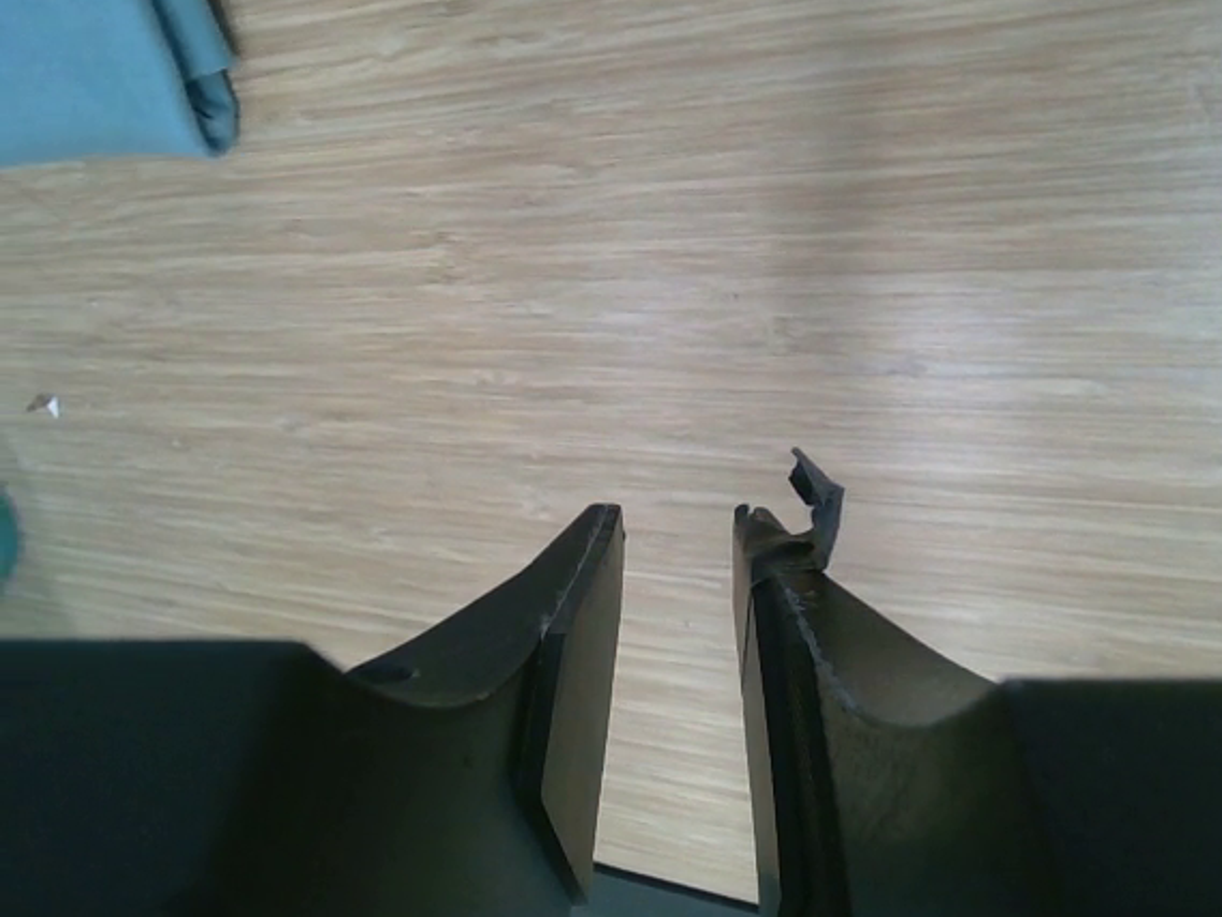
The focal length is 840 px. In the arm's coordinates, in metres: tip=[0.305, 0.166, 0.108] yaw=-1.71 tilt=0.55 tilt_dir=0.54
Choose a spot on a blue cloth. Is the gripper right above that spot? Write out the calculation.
Blue cloth: pixel (117, 56)
Spot straight below the gripper: (807, 348)
Gap right in the picture ≈ -0.207 m
Gap up in the picture ≈ 0.071 m
Picture right, in the arm's axes = (cos(yaw), sin(yaw)) = (cos(-1.71), sin(-1.71)) = (-0.139, -0.990)
Picture up, in the arm's axes = (-sin(yaw), cos(yaw)) = (0.990, -0.139)
Move = gap right × picture right + gap up × picture up = -0.207 × (-0.139, -0.990) + 0.071 × (0.990, -0.139) = (0.099, 0.195) m
Goal = tip + move = (0.305, 0.166) + (0.099, 0.195) = (0.404, 0.361) m
Length of the move = √(0.099² + 0.195²) = 0.219 m
Lined up (within 0.02 m)? 0.219 ≥ 0.02, so no
